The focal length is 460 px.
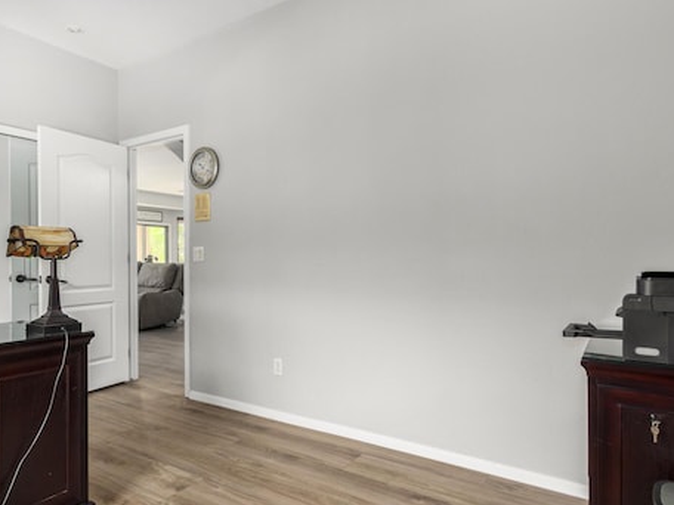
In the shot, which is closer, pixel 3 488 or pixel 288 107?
pixel 3 488

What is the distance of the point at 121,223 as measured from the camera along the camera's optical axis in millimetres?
3822

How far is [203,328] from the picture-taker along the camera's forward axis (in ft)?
11.4

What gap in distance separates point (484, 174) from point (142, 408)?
281 cm

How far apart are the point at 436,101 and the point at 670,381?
5.84ft

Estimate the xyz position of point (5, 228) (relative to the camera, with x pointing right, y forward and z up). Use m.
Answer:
(-2.77, 3.55, 0.20)

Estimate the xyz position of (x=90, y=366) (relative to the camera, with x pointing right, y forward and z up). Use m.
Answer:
(-2.00, 3.51, -0.93)

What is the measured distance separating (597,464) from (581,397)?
99 cm

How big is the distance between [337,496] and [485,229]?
151 cm

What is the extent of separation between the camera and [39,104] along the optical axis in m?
3.39

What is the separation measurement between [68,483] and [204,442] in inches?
39.0

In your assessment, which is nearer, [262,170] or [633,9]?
[633,9]

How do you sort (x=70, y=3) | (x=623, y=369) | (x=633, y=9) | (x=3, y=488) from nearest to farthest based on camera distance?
1. (x=623, y=369)
2. (x=3, y=488)
3. (x=633, y=9)
4. (x=70, y=3)

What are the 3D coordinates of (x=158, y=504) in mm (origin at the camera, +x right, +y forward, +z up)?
(-814, 2004, -1148)

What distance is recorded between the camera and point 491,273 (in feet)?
8.07

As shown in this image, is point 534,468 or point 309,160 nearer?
point 534,468

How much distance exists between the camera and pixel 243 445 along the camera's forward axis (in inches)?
106

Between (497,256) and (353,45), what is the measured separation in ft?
5.00

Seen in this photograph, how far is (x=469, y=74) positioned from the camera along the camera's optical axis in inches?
98.8

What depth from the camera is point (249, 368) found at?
3269 mm

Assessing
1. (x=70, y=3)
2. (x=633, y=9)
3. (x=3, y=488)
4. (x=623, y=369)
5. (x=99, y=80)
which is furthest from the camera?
(x=99, y=80)

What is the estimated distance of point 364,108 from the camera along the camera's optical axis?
2.80 meters

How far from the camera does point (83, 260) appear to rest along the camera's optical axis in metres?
3.47
